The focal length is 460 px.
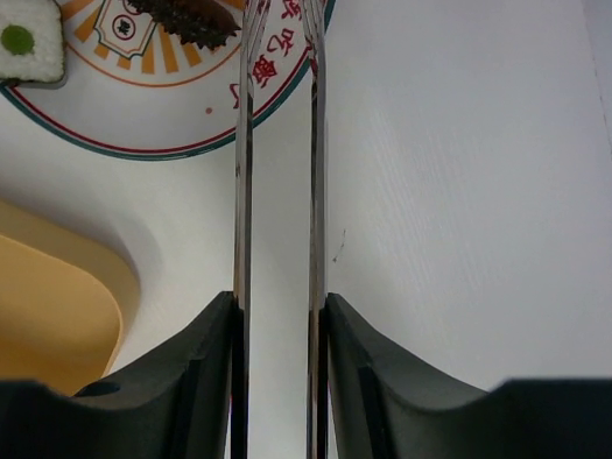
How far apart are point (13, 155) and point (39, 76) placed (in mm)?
71

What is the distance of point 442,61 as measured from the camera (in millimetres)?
260

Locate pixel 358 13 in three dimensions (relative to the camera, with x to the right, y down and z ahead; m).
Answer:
(0.028, -0.117, 0.250)

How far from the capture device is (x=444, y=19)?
9.98 inches

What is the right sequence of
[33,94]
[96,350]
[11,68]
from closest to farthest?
1. [11,68]
2. [33,94]
3. [96,350]

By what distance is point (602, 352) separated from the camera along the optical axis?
329 mm

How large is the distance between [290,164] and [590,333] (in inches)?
9.49

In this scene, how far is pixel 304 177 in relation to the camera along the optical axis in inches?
10.98

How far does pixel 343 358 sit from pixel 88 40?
234mm

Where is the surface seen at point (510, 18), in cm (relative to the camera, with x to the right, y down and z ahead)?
(11.1, -11.5, 25.5)

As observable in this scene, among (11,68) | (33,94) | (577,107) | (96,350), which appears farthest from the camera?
(96,350)

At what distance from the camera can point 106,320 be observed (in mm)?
301

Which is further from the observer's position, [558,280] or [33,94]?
[558,280]

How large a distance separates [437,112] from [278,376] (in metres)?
0.207

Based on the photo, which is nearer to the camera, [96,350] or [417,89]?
[417,89]

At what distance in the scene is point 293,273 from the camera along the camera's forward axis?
0.982 feet

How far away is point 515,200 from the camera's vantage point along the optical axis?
29.0 centimetres

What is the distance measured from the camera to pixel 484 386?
0.335 metres

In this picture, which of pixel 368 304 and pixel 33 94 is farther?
pixel 368 304

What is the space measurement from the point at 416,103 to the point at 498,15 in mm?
61

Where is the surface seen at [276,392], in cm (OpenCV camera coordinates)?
(-2.1, 11.9, 33.0)

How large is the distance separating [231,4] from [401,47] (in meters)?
0.095

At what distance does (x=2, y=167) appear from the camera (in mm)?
268
